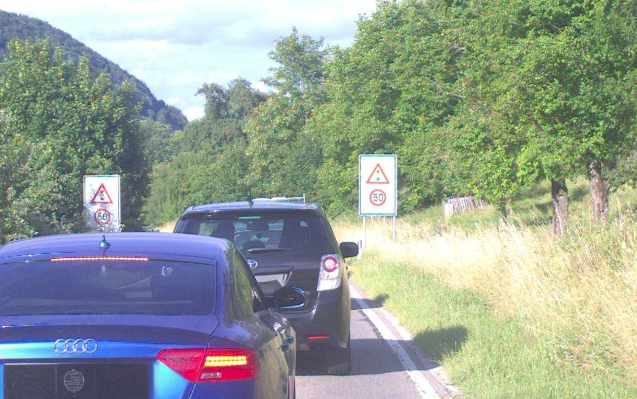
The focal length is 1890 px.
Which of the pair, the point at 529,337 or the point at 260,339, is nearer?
the point at 260,339

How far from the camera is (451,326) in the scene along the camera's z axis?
2322 centimetres

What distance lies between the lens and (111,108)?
70.9 m

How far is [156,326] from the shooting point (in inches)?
323

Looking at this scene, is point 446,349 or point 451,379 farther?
point 446,349

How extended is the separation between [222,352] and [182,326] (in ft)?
0.70

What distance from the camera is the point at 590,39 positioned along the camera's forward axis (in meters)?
34.9

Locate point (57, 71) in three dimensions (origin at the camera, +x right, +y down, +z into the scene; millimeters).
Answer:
(-9785, -4764, 70839)

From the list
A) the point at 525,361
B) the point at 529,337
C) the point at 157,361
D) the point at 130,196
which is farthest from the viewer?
the point at 130,196

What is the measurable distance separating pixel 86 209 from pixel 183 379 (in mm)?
60092

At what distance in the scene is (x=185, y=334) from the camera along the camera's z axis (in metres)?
8.13

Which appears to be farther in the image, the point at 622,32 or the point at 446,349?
the point at 622,32

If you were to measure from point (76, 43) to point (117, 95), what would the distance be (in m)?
2.68

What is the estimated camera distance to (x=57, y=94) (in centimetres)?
7067

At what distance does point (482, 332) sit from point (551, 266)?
4794 millimetres

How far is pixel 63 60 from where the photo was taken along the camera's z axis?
71.8m

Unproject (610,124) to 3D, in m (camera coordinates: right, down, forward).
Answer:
(5.45, -1.39, 35.32)

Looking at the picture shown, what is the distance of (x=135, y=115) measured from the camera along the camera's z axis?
234ft

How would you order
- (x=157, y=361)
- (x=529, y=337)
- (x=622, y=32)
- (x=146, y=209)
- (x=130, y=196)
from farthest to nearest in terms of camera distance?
(x=146, y=209) > (x=130, y=196) > (x=622, y=32) > (x=529, y=337) > (x=157, y=361)

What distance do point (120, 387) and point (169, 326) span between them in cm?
34

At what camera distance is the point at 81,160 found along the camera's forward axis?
6872cm

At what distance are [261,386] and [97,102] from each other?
6354 centimetres

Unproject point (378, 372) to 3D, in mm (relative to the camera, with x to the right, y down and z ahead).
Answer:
(575, 1635, 17991)
